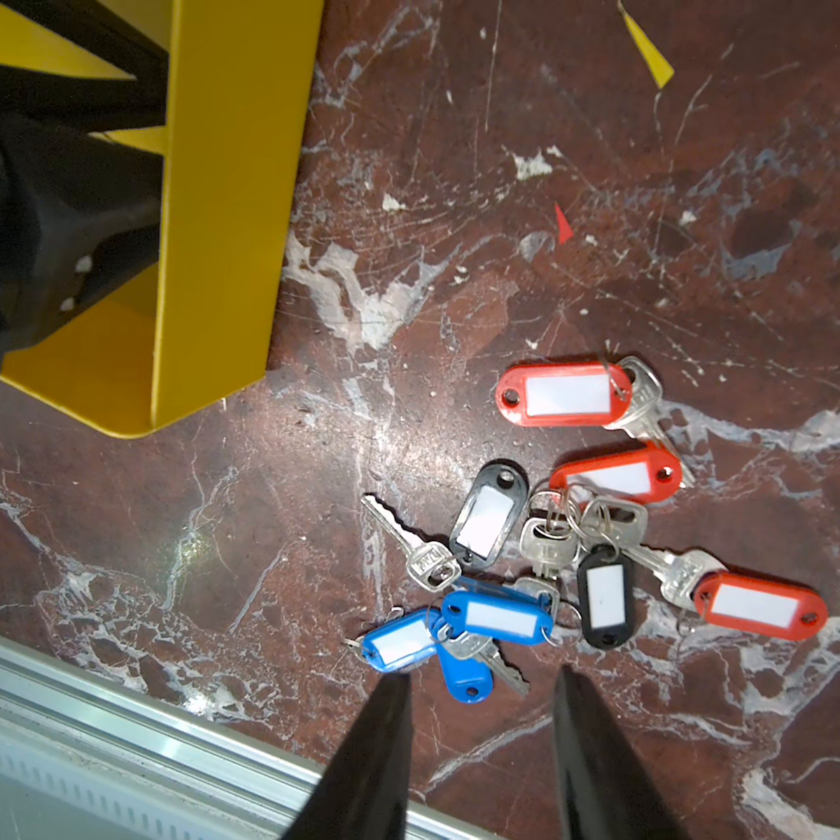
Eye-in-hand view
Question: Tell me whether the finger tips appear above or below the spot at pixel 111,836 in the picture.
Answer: Above.

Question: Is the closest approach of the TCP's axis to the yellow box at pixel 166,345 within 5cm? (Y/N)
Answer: N.

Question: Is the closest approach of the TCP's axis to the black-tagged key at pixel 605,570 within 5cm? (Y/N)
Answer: N.

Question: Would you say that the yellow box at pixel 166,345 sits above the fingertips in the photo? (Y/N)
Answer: Y.

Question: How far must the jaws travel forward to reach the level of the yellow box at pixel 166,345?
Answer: Approximately 2.7in.

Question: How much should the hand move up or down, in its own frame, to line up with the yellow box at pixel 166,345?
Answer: 1.8in up.

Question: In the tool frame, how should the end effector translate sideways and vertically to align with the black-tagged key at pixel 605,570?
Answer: 2.0in to the right, 1.9in down.

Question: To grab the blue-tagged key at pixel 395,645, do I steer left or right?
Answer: left

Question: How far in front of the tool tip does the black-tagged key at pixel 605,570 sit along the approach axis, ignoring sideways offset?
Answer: Approximately 3.3in.

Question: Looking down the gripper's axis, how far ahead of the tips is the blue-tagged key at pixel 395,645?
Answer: 3.8in.

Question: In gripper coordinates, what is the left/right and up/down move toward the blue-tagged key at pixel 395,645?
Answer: 1.7in to the left, 4.1in down.

